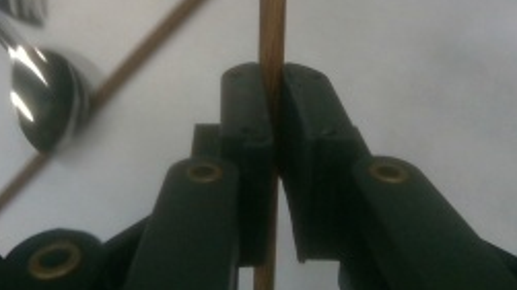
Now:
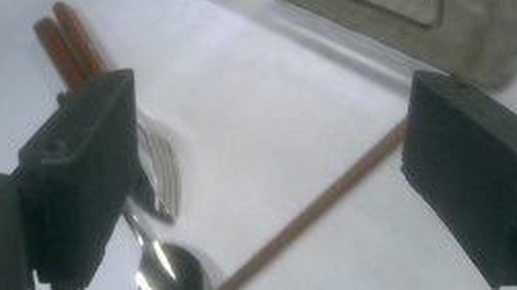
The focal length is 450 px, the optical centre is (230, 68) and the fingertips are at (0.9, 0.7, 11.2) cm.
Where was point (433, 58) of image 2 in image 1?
out of view
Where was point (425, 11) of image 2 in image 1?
out of view
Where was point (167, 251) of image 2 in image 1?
[37, 59]
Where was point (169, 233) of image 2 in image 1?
[39, 36]
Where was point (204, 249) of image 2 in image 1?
[79, 50]
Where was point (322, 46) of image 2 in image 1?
out of view
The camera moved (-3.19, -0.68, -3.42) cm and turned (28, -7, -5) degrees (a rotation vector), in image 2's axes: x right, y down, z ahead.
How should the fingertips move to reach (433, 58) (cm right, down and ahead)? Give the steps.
Same point in image 1: out of view, so can't triangulate
Estimated depth ≈ 22.7 cm
Right of the camera = (x - centre x) × depth / focal length = (433 - 230) × 22.7 / 450 = 10.2 cm
Down from the camera = (y - centre y) × depth / focal length = (58 - 68) × 22.7 / 450 = -0.5 cm
Offset = (right, down, depth) - fingertips = (10.2, -0.5, 22.7) - (0.9, 0.7, 11.2) = (9.3, -1.2, 11.5) cm
Between the fingers? no
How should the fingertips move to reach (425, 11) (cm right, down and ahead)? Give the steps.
Same point in image 1: out of view, so can't triangulate
Estimated depth ≈ 25.2 cm
Right of the camera = (x - centre x) × depth / focal length = (425 - 230) × 25.2 / 450 = 10.9 cm
Down from the camera = (y - centre y) × depth / focal length = (11 - 68) × 25.2 / 450 = -3.2 cm
Offset = (right, down, depth) - fingertips = (10.9, -3.2, 25.2) - (0.9, 0.7, 11.2) = (10.0, -3.9, 14.0) cm
Between the fingers? no
